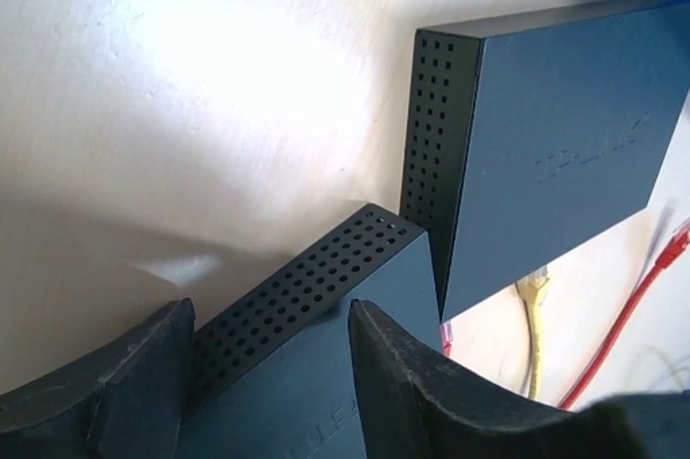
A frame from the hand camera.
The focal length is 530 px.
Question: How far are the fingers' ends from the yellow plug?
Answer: Approximately 0.184 m

